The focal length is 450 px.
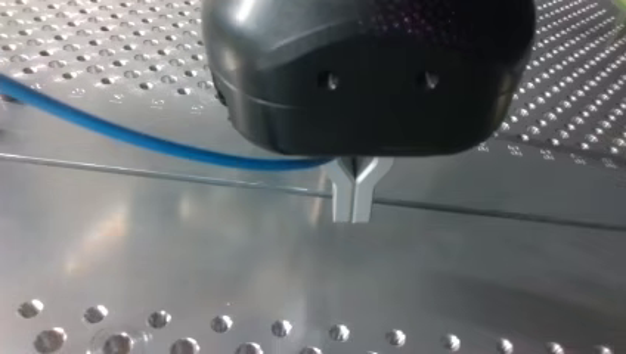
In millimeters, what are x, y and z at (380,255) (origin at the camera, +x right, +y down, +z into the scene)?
(26, 27, 184)

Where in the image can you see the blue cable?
(148, 142)

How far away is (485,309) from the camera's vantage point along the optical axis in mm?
173

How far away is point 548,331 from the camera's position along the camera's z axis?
170 millimetres

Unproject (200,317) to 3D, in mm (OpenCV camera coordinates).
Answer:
(-40, 43, 151)

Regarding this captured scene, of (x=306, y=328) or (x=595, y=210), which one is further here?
(x=595, y=210)

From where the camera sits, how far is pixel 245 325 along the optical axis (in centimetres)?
15.2

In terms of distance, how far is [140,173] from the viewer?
7.75 inches

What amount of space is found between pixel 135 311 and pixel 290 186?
0.085 metres

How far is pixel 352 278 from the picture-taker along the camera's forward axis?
0.173 meters

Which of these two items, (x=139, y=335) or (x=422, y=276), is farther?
(x=422, y=276)

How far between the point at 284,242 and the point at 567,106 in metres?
0.245

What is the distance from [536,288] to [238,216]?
12.7cm

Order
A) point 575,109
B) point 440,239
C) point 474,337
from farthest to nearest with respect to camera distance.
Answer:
point 575,109 > point 440,239 > point 474,337

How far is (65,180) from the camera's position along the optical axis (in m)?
0.186

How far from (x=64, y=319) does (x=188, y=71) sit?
16.5 centimetres

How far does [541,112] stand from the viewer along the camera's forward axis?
0.298m

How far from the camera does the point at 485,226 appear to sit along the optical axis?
0.208m
